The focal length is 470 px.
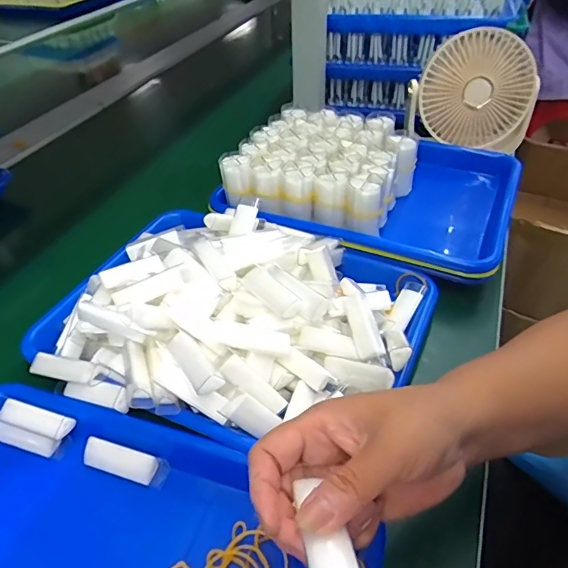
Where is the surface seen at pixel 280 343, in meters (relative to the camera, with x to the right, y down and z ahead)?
(-0.003, 0.048, 0.379)

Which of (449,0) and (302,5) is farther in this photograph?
(449,0)

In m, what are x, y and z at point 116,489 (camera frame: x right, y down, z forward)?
(-0.124, 0.152, 0.349)

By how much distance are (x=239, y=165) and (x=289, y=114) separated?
0.138 m

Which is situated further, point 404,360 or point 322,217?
point 322,217

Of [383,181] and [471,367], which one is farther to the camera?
[383,181]

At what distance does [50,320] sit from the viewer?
441mm

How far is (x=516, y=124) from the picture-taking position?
657mm

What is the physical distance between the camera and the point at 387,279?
1.583ft

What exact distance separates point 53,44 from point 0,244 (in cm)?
107.7

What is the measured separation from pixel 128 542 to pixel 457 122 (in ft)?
2.069

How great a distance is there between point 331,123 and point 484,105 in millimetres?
200

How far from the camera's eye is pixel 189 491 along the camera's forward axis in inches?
13.59

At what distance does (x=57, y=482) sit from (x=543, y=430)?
34.5 centimetres

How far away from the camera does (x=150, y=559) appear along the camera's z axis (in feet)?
1.067

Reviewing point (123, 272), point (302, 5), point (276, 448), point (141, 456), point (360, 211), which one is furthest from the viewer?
point (302, 5)

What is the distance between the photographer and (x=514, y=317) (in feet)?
2.515

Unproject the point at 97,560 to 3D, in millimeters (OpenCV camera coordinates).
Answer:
(-129, 191, 326)

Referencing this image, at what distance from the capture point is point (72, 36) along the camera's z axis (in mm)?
1424

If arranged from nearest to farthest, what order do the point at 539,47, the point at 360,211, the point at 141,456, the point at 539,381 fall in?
the point at 539,381, the point at 141,456, the point at 360,211, the point at 539,47

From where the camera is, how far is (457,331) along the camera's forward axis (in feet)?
1.519

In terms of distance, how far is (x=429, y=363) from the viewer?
42.8 cm

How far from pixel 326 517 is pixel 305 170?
0.371 m
